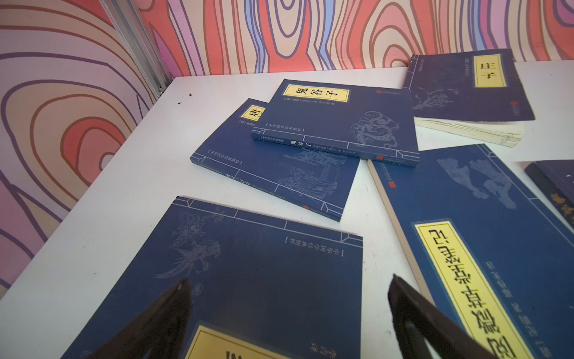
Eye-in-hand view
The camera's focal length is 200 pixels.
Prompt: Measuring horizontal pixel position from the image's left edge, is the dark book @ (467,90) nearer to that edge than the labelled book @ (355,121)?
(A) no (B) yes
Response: (A)

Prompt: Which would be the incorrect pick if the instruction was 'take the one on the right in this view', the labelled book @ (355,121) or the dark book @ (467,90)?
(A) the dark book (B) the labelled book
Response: (B)

